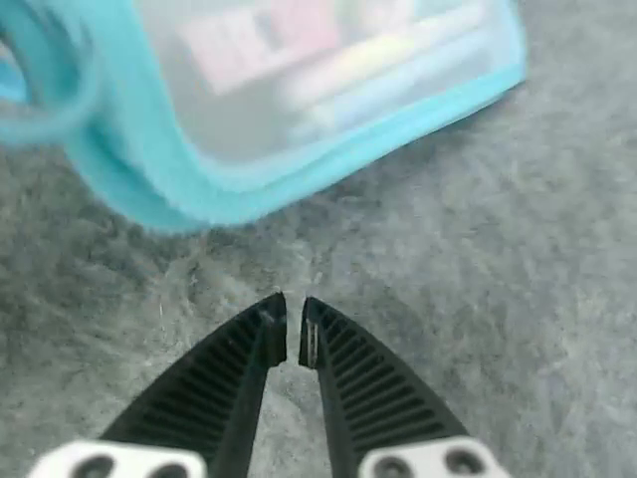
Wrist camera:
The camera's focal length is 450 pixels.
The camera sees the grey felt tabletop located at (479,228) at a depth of 21 centimeters.
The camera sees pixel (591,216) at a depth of 22 centimeters.
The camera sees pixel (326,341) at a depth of 11 centimeters.
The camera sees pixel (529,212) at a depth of 21 centimeters.
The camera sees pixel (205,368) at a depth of 10 centimeters.
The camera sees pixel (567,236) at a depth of 21 centimeters.
